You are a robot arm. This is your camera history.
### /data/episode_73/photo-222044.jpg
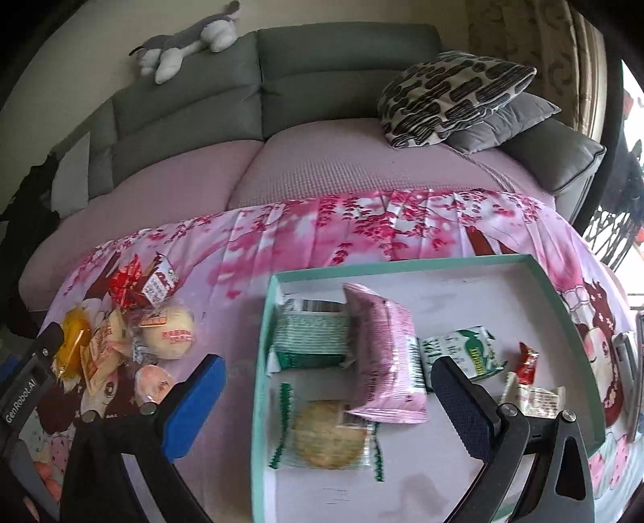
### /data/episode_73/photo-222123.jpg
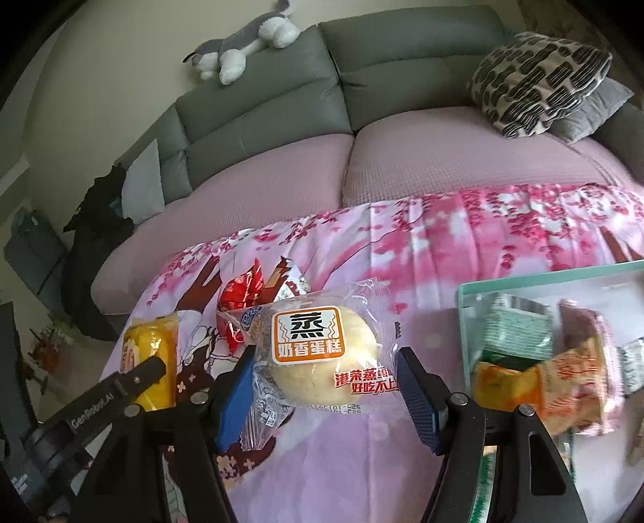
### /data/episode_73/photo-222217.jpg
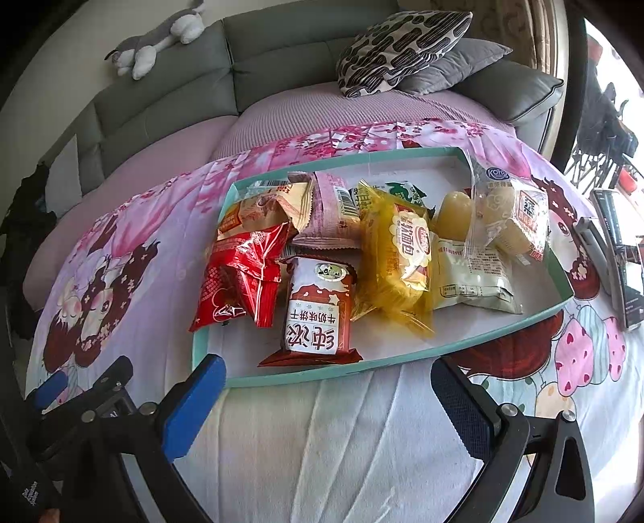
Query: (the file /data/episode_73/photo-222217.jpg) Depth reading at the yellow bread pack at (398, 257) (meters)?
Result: 0.146m
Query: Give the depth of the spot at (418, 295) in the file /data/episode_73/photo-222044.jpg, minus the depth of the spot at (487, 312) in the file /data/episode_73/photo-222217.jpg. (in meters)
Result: 0.070m
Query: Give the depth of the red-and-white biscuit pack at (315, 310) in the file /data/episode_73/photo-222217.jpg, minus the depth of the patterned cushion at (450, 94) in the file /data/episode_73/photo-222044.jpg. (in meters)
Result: -0.215m
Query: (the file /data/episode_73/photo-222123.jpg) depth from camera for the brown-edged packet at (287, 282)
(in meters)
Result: 0.236m
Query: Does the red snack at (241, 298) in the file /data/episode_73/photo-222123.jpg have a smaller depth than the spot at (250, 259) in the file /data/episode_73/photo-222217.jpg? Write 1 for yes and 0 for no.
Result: 0
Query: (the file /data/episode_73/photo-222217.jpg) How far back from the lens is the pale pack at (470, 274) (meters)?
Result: 0.160m
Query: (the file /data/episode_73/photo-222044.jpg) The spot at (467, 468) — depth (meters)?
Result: 0.124m
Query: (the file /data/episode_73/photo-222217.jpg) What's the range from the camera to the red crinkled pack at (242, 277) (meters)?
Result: 0.133m
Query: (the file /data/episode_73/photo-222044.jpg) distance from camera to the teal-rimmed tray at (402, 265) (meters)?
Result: 0.230m
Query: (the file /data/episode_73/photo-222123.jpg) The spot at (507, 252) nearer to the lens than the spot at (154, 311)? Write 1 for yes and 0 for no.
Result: 1
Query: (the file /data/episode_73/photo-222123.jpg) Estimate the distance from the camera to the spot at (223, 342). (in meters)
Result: 0.261m
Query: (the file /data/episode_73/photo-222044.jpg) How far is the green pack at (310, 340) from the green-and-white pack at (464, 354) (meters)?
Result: 0.119m
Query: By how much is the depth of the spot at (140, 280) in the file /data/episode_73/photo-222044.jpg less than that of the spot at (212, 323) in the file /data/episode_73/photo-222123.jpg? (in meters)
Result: 0.051m
